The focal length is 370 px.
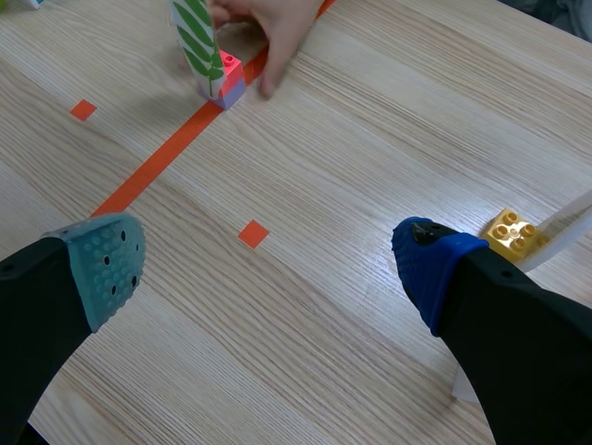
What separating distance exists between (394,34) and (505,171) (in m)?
0.194

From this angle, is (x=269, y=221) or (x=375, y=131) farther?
(x=375, y=131)

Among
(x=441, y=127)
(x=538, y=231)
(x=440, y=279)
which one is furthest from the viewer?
(x=441, y=127)

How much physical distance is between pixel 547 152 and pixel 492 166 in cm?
6.0

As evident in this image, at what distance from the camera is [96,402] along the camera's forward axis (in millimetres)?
271

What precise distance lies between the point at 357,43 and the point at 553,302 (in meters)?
0.393

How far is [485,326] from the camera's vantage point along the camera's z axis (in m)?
0.083

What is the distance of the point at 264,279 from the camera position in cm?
30.3

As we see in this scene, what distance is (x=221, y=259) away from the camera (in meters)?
0.310

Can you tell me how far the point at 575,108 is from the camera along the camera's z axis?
1.202 ft

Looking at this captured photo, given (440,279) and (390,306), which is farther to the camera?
(390,306)

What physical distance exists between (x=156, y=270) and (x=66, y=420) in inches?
4.81

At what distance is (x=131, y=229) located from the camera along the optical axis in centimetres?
11.5

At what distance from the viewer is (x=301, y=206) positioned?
32.7 centimetres

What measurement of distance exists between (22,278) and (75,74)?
1.275 feet

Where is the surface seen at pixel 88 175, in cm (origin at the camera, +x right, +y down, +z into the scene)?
(-19.1, -4.3, 33.9)

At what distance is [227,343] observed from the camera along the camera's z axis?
28.5 cm

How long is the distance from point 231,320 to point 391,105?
256 mm

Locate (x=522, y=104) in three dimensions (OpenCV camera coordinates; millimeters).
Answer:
(233, -121, 369)

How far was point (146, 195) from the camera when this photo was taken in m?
0.332

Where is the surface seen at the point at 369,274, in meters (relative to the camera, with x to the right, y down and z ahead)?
(0.061, 0.043, 0.304)

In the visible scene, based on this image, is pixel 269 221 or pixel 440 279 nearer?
pixel 440 279

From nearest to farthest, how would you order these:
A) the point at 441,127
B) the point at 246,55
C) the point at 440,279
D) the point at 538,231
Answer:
the point at 440,279 → the point at 538,231 → the point at 441,127 → the point at 246,55
